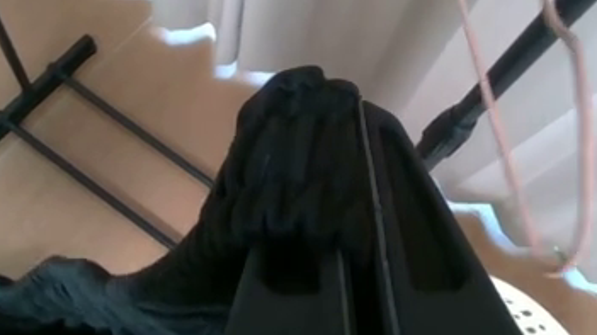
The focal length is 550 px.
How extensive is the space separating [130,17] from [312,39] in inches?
19.86

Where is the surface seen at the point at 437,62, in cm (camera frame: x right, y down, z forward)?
(25.8, -19.5, 100.4)

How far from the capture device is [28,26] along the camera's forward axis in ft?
4.27

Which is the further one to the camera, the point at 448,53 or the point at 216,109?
the point at 216,109

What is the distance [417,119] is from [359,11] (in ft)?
0.96

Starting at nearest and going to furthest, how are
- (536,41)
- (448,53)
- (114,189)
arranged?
(536,41) → (448,53) → (114,189)

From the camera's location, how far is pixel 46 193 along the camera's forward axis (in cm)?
118.0

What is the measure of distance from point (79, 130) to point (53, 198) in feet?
0.55

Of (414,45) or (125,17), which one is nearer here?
(414,45)

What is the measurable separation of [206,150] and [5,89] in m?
0.48

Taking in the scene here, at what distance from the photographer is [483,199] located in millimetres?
1281

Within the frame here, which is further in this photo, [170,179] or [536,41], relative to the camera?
[170,179]

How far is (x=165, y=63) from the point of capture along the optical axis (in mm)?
1342

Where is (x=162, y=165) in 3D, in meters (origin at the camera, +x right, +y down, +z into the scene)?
(-0.312, -0.004, 1.258)

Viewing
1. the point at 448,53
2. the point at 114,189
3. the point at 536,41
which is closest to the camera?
the point at 536,41

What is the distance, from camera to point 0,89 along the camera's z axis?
4.062ft

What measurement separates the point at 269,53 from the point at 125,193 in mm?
454

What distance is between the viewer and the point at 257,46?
50.10 inches

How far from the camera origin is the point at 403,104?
3.777 ft

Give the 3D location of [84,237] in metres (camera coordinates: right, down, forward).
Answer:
(-0.454, 0.148, 1.165)

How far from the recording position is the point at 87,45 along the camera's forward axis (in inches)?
50.98

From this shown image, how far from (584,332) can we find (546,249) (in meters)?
0.24

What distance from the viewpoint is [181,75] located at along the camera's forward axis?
1340 mm
